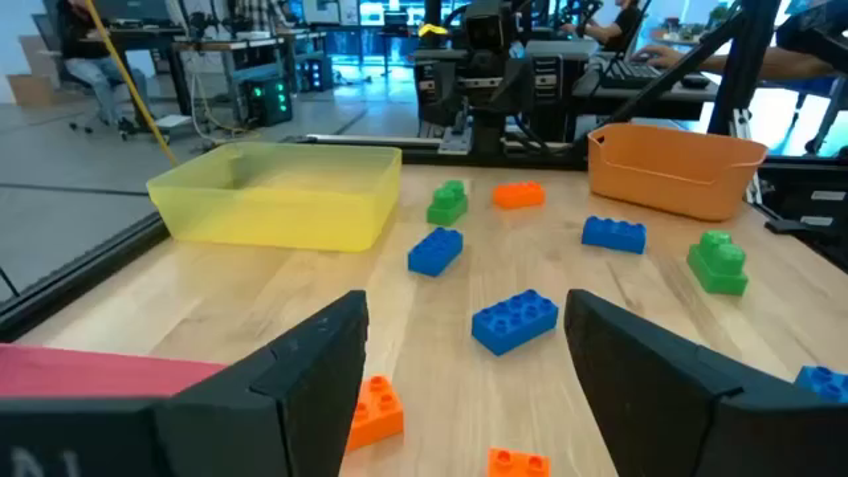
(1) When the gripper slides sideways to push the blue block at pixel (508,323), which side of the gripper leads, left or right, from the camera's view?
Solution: Right
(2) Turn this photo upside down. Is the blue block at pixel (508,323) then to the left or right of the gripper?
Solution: Left
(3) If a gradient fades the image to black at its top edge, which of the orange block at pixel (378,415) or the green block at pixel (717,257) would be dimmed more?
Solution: The green block
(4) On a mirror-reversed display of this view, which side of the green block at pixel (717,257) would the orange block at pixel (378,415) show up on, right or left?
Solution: Right
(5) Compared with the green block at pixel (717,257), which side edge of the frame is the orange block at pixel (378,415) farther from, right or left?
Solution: Right
